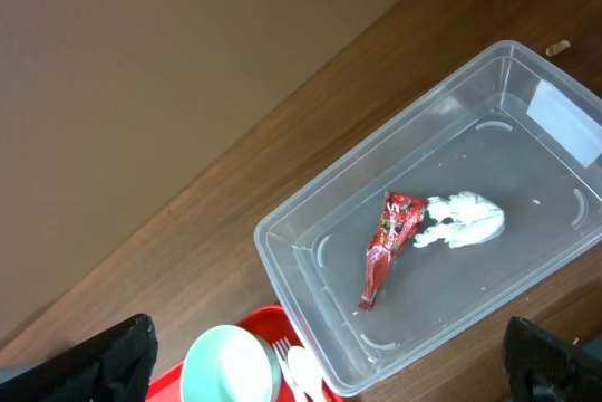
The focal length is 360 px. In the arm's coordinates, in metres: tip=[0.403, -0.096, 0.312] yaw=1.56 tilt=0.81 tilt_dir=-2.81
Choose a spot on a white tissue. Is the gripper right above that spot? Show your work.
White tissue: pixel (477, 216)
Going straight down, the gripper lands at: (430, 324)
Gap right in the picture ≈ 0.057 m
Gap up in the picture ≈ 0.104 m
Picture right, in the arm's axes = (cos(yaw), sin(yaw)) = (cos(1.56), sin(1.56)) = (0.011, 1.000)
Picture up, in the arm's axes = (-sin(yaw), cos(yaw)) = (-1.000, 0.011)
Move = gap right × picture right + gap up × picture up = 0.057 × (0.011, 1.000) + 0.104 × (-1.000, 0.011) = (-0.103, 0.058) m
Goal = tip + move = (0.403, -0.096) + (-0.103, 0.058) = (0.300, -0.038) m
Distance to move = √((-0.103)² + 0.058²) = 0.118 m
Lined up (within 0.02 m)? 0.118 ≥ 0.02, so no
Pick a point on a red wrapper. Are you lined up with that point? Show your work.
Red wrapper: pixel (405, 207)
Going straight down, the gripper lands at: (430, 324)
Gap right in the picture ≈ -0.015 m
Gap up in the picture ≈ 0.123 m
Picture right, in the arm's axes = (cos(yaw), sin(yaw)) = (cos(1.56), sin(1.56)) = (0.011, 1.000)
Picture up, in the arm's axes = (-sin(yaw), cos(yaw)) = (-1.000, 0.011)
Move = gap right × picture right + gap up × picture up = -0.015 × (0.011, 1.000) + 0.123 × (-1.000, 0.011) = (-0.123, -0.014) m
Goal = tip + move = (0.403, -0.096) + (-0.123, -0.014) = (0.280, -0.110) m
Distance to move = √((-0.123)² + (-0.014)²) = 0.124 m
Lined up (within 0.02 m)? 0.124 ≥ 0.02, so no
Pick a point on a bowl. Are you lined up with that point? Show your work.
Bowl: pixel (232, 367)
Going straight down, the gripper lands at: (430, 324)
Gap right in the picture ≈ -0.233 m
Gap up in the picture ≈ -0.054 m
Picture right, in the arm's axes = (cos(yaw), sin(yaw)) = (cos(1.56), sin(1.56)) = (0.011, 1.000)
Picture up, in the arm's axes = (-sin(yaw), cos(yaw)) = (-1.000, 0.011)
Move = gap right × picture right + gap up × picture up = -0.233 × (0.011, 1.000) + (-0.054) × (-1.000, 0.011) = (0.051, -0.234) m
Goal = tip + move = (0.403, -0.096) + (0.051, -0.234) = (0.454, -0.330) m
Distance to move = √(0.051² + (-0.234)²) = 0.239 m
Lined up (within 0.02 m)? 0.239 ≥ 0.02, so no
